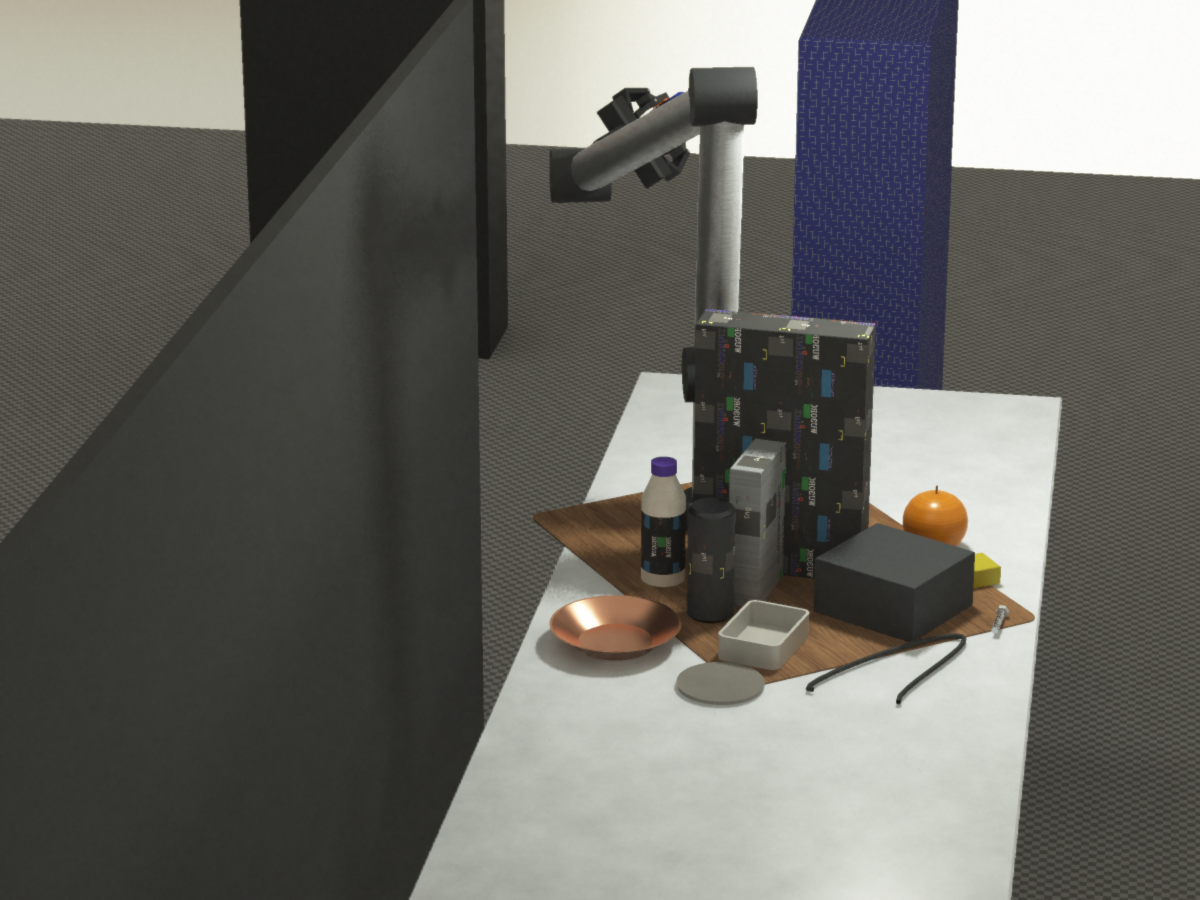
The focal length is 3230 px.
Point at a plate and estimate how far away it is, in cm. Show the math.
Location: (615, 626)
Edges: (550, 628), (680, 628)
Size in the image = 680 - 550 = 130 px
Physical size ≈ 14.4 cm
Distance = focal length * physical size / size in the image = 3230 * 14.4 / 130 = 357.8 cm
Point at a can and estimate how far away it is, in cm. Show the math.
Location: (710, 560)
Edges: (711, 498), (711, 622)
Size in the image = 622 - 498 = 124 px
Physical size ≈ 14.1 cm
Distance = focal length * physical size / size in the image = 3230 * 14.1 / 124 = 367.3 cm
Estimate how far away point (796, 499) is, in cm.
369.3
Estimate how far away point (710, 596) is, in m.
3.597
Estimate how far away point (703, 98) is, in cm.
359.6
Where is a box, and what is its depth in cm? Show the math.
Location: (894, 582)
Edges: (815, 559), (971, 605)
Size in the image = sqrt((971 - 815)^2 + (605 - 559)^2) = 163 px
Physical size ≈ 18.9 cm
Distance = focal length * physical size / size in the image = 3230 * 18.9 / 163 = 374.5 cm
